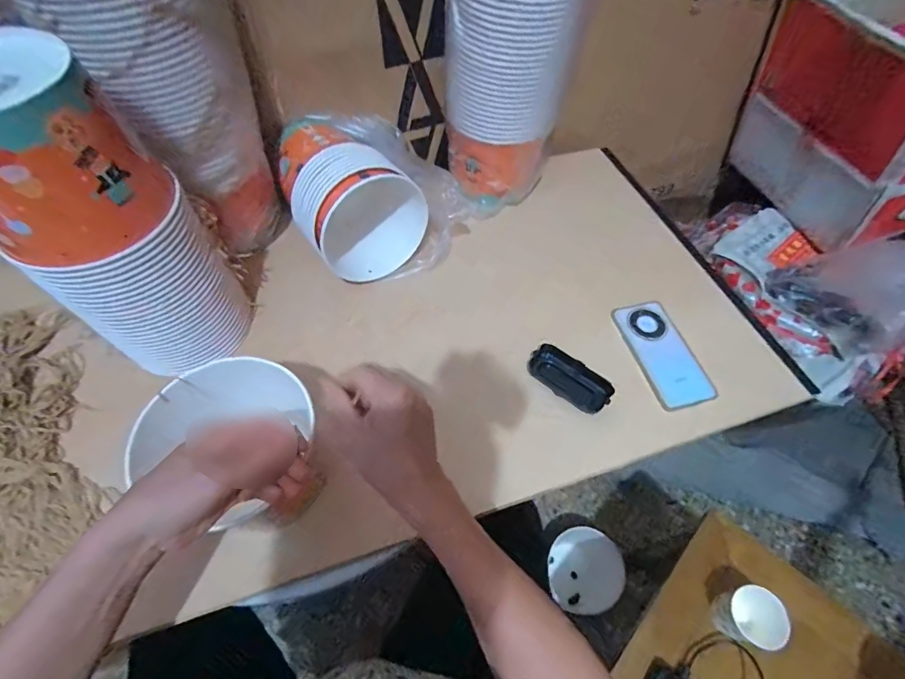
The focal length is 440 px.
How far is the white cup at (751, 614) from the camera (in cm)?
58.6
